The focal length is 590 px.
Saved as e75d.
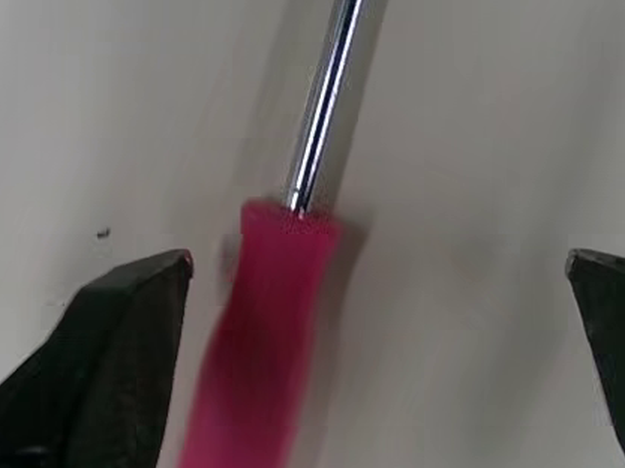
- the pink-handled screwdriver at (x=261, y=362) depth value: 0.103m
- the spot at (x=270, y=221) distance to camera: 0.102m
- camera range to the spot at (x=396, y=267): 0.108m
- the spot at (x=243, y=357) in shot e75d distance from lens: 0.104m
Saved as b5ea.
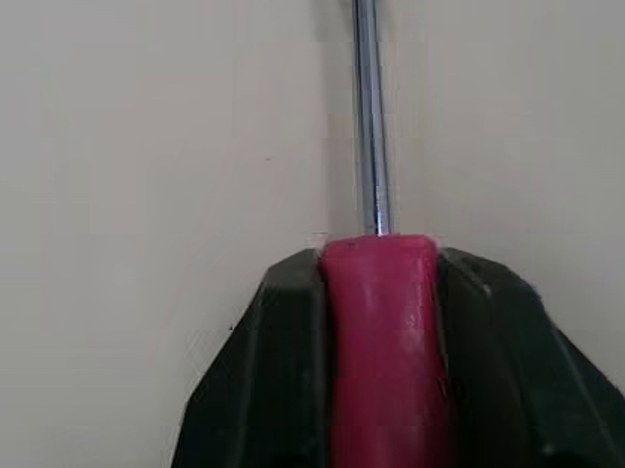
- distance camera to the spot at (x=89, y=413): 0.090m
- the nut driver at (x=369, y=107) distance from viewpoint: 0.104m
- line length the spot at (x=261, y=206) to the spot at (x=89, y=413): 0.042m
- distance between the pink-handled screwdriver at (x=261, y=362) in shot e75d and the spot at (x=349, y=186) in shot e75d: 0.034m
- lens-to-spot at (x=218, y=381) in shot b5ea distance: 0.068m
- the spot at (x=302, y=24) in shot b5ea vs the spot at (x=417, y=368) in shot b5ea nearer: the spot at (x=417, y=368) in shot b5ea
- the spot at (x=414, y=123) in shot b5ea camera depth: 0.109m
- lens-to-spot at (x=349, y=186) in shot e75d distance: 0.105m
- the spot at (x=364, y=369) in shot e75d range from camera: 0.112m
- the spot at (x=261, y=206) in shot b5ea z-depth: 0.103m
